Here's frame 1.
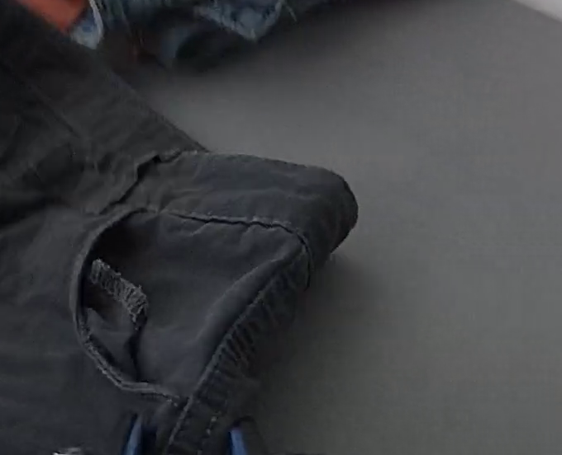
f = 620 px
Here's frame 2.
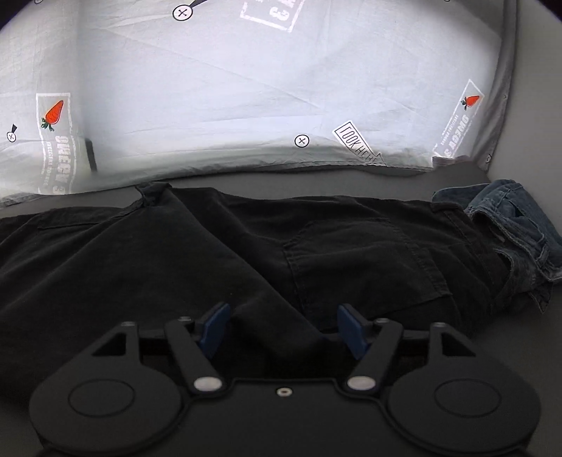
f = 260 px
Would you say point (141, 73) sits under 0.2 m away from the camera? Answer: no
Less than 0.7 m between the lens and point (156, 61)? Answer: yes
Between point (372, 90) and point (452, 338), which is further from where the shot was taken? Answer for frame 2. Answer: point (372, 90)
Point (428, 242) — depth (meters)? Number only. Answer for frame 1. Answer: 0.273
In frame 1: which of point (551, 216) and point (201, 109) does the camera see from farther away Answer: point (201, 109)
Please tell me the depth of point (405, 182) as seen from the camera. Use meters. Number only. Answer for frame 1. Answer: 0.301
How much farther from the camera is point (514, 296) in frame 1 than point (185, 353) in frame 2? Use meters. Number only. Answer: 0.184
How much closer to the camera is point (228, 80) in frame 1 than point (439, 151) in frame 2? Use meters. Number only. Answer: 0.190
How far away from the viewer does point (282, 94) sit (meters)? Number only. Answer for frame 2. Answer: 0.381
